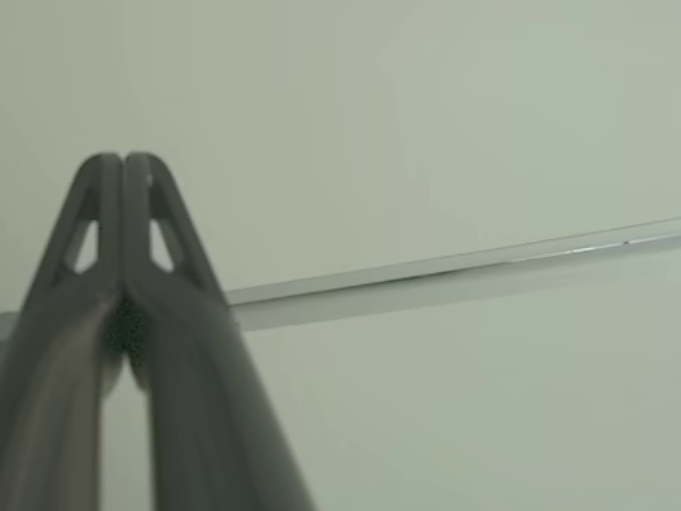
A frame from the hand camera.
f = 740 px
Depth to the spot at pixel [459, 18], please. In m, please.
About 0.727 meters
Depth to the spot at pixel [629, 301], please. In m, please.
About 1.016 meters
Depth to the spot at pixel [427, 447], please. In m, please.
About 1.142 meters
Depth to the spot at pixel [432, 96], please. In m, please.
About 0.777 meters
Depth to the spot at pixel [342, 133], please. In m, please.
About 0.786 meters
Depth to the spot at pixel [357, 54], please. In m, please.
About 0.729 meters
